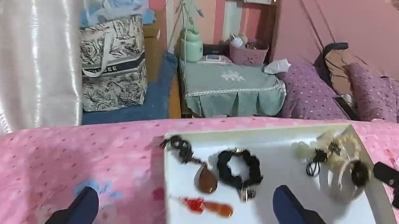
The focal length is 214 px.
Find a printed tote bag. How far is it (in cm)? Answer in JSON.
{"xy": [113, 64], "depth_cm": 64.6}
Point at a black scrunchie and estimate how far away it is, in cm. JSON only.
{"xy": [239, 168], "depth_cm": 28.3}
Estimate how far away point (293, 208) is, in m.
0.084
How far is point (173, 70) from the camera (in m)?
1.028
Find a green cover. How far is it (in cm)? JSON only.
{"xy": [229, 89], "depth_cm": 89.1}
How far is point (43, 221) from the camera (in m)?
0.212
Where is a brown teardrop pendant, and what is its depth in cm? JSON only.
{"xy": [206, 181], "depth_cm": 26.4}
